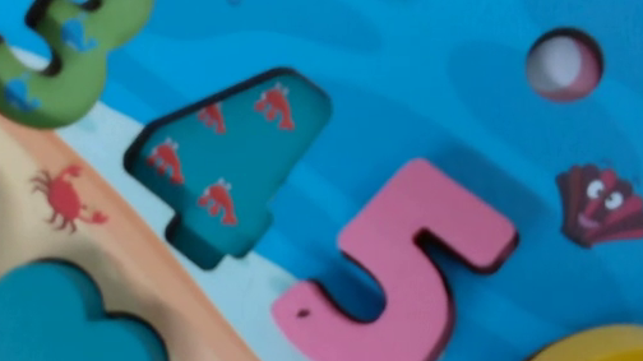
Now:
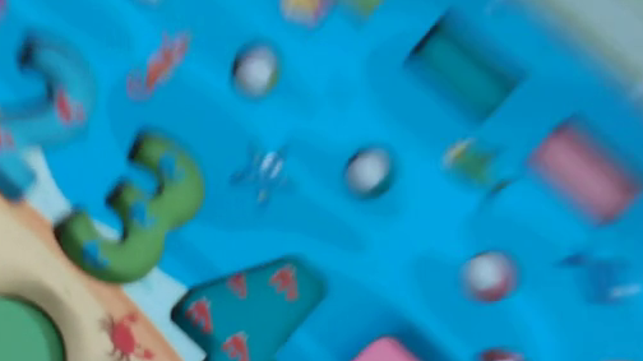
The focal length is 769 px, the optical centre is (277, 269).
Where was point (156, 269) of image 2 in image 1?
[100, 105]
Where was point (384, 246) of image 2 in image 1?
[408, 40]
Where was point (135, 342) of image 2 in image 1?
[81, 203]
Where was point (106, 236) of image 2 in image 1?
[32, 68]
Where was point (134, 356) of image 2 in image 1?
[80, 221]
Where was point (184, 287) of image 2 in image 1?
[139, 125]
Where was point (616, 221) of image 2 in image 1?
out of view
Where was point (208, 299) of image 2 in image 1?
[174, 139]
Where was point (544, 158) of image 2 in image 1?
out of view
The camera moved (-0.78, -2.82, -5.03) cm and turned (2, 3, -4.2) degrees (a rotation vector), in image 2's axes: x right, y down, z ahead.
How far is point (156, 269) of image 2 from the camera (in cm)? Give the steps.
In image 1: (100, 105)
Lens distortion: small
With the camera's turn undone = (100, 105) rotated by (-2, -3, 4.2) degrees = (70, 117)
Parallax in y = 117 - 269 = -152 px
Pixels from centre = 117 - 269 = -152 px
Depth = (focal length · move down - pixels from centre · move ahead) / parallax = (769 · (-2.82) - (-152) · (-5.03)) / (-152) = (-2168.58 - 764.56) / (-152) = -2933.14 / (-152) = 19.3 cm
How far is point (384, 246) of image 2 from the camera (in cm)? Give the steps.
In image 1: (408, 40)
Lens distortion: small
With the camera's turn undone = (408, 40) rotated by (-2, -3, 4.2) degrees = (381, 79)
Parallax in y = 79 - 246 = -167 px
Pixels from centre = 79 - 269 = -190 px
Depth = (focal length · move down - pixels from centre · move ahead) / parallax = (769 · (-2.82) - (-190) · (-5.03)) / (-167) = (-2168.58 - 955.7) / (-167) = -3124.28 / (-167) = 18.7 cm
